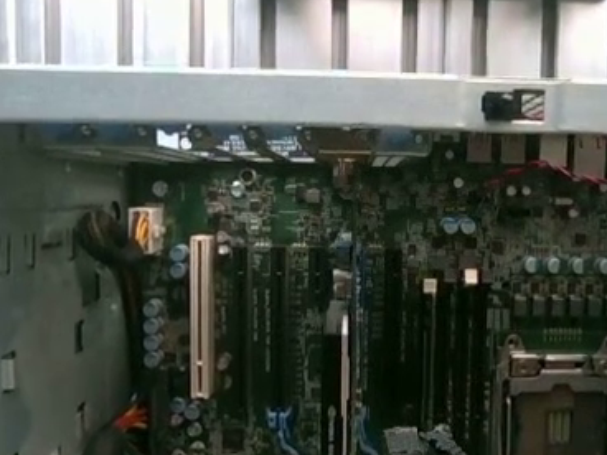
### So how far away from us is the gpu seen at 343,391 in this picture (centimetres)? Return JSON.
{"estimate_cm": 28.1}

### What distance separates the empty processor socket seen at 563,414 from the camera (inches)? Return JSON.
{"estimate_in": 13.6}

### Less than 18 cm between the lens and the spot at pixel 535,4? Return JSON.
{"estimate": false}

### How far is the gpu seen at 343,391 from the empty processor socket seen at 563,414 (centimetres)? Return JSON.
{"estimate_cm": 14.6}

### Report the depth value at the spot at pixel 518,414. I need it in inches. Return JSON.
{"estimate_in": 13.6}

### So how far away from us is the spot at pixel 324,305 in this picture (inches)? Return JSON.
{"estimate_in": 14.0}

